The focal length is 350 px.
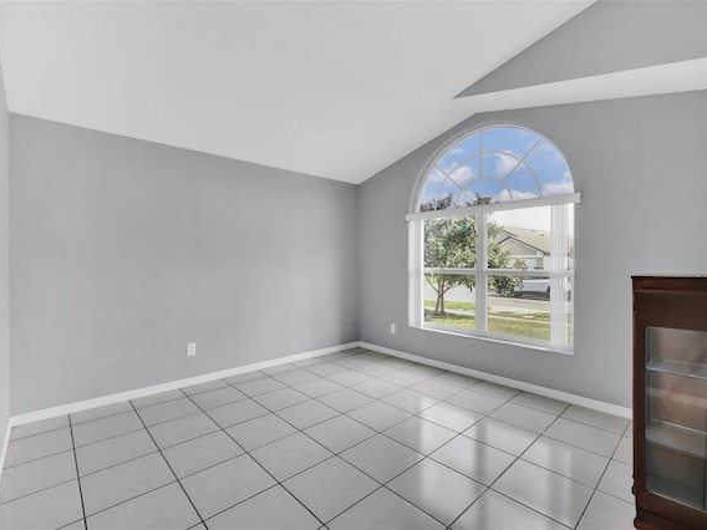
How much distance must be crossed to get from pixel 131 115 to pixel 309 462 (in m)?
2.98

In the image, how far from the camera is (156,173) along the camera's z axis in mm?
3324

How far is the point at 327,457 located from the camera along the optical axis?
2261 mm

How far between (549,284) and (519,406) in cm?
113

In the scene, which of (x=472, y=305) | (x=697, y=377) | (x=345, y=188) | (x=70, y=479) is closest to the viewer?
(x=697, y=377)

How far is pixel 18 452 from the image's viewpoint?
2.30 meters

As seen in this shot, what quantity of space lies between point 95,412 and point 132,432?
1.97ft

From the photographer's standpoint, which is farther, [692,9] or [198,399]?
[198,399]

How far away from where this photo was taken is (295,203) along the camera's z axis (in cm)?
438

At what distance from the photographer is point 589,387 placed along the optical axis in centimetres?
300

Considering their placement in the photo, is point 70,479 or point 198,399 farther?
point 198,399

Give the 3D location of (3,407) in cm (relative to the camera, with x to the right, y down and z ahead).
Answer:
(-228, 93, 231)

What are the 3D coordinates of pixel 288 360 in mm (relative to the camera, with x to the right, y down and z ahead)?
(-793, 1160, 4316)

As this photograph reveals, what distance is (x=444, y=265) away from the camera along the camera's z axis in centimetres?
424

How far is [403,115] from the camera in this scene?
354 centimetres

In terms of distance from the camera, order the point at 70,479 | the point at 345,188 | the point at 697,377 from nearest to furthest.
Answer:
the point at 697,377
the point at 70,479
the point at 345,188

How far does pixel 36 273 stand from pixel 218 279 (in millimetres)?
1428

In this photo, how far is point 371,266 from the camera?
16.1ft

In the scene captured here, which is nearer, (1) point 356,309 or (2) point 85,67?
(2) point 85,67

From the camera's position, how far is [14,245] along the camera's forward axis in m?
2.65

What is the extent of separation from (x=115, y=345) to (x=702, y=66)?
4.80 m

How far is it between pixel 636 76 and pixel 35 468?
463cm

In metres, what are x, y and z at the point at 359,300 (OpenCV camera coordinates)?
(0.09, 0.51, 5.11)
